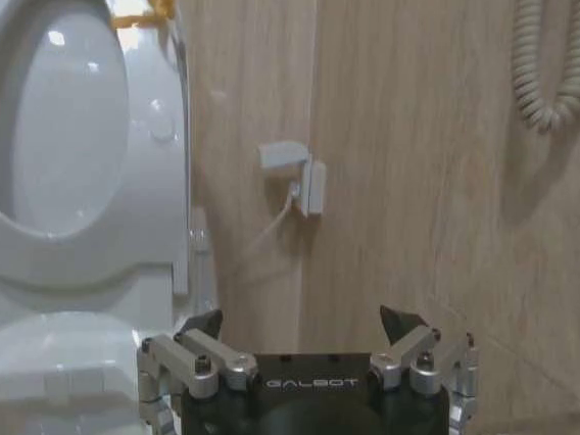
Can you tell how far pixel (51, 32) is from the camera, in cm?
approximately 51.5 cm
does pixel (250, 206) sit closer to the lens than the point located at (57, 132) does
no
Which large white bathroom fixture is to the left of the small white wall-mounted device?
a toilet
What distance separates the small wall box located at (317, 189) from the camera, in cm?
approximately 77.2 cm
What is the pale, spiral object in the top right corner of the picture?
a coiled cord
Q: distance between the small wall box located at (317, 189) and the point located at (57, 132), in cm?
approximately 50.1 cm
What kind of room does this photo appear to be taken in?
a bathroom
